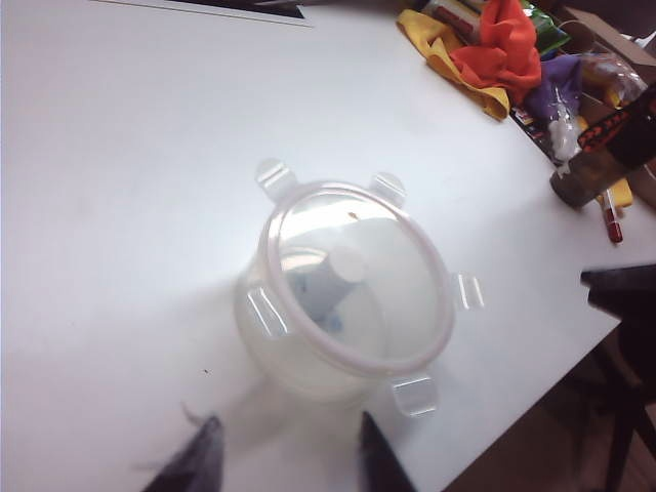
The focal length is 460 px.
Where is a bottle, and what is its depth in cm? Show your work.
Location: (618, 144)
Endpoints: (596, 124), (629, 172)
Apparent size = sqrt((629 - 596)^2 + (172 - 124)^2) = 58 px
Physical size ≈ 8.7 cm
Depth = focal length * physical size / apparent size = 460 * 8.7 / 58 = 69.0 cm
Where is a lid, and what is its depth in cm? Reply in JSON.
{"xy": [361, 279], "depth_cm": 34.5}
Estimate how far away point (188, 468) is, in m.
0.080
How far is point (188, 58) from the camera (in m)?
0.489
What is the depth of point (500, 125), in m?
0.796
